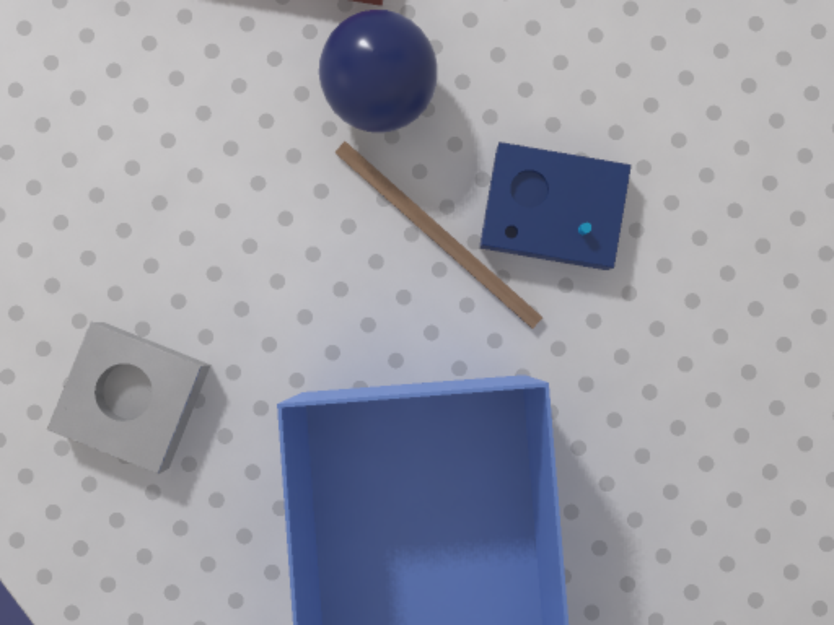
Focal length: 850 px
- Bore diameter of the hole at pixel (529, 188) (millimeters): 20
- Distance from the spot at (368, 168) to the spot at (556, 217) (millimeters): 105
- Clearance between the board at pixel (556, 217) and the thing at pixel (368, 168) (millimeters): 6
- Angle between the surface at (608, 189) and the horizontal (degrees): 0
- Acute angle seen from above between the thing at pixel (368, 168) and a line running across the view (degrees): 42
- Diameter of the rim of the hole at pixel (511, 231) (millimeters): 7
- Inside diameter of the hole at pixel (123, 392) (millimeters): 30
